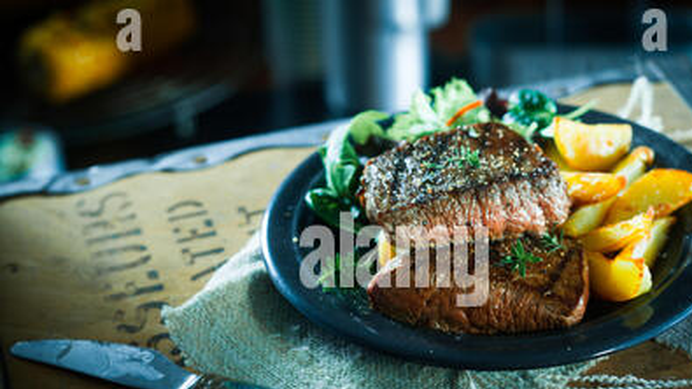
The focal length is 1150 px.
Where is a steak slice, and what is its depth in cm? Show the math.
Position in the image: (503, 298)
Edge pixels: (370, 302), (587, 286)
Size in the image = sqrt((587 - 370)^2 + (302 - 286)^2) = 218 px
True size ≈ 10.9 cm
Distance from the camera = focal length * true size / size in the image = 1150 * 10.9 / 218 = 57.5 cm
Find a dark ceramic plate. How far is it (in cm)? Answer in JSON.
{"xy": [579, 342], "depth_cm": 55.7}
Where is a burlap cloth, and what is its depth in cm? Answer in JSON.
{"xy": [368, 375], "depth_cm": 59.8}
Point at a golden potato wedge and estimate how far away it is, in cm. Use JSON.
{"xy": [657, 193], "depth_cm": 63.8}
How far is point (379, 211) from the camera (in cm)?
61.4
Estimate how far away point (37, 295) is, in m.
0.680
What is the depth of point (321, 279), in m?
0.607
